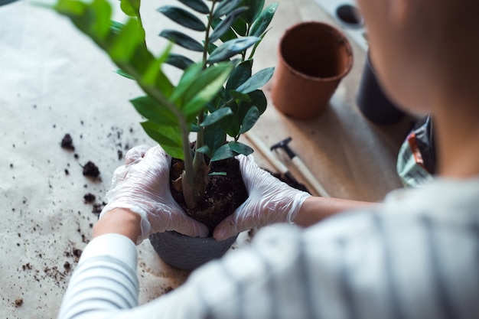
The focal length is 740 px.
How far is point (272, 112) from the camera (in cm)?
145.3
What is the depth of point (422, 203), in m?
0.72
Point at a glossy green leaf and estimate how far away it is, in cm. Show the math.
Pixel: (232, 48)
Edge pixels: (208, 59), (259, 37)
Size in pixels = sqrt((259 - 208)^2 + (59 - 37)^2) = 56 px
Actual size ≈ 6.9 cm
Distance = focal length * actual size / size in pixels = 740 * 6.9 / 56 = 91.2 cm
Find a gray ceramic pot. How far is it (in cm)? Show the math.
Pixel: (188, 249)
Edge pixels: (153, 247), (226, 250)
Size in pixels = sqrt((226 - 153)^2 + (250 - 247)^2) = 73 px
Actual size ≈ 11.3 cm
Distance = focal length * actual size / size in pixels = 740 * 11.3 / 73 = 114.5 cm
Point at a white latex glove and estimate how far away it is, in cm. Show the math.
Pixel: (150, 193)
Edge pixels: (125, 155), (193, 236)
Size in pixels = sqrt((193 - 125)^2 + (236 - 155)^2) = 106 px
Actual size ≈ 15.2 cm
Distance = focal length * actual size / size in pixels = 740 * 15.2 / 106 = 106.1 cm
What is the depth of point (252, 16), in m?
1.01
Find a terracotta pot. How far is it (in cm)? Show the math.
Pixel: (309, 68)
Edge pixels: (291, 116), (327, 24)
Size in pixels = sqrt((327 - 291)^2 + (116 - 24)^2) = 99 px
Actual size ≈ 18.6 cm
Distance = focal length * actual size / size in pixels = 740 * 18.6 / 99 = 139.0 cm
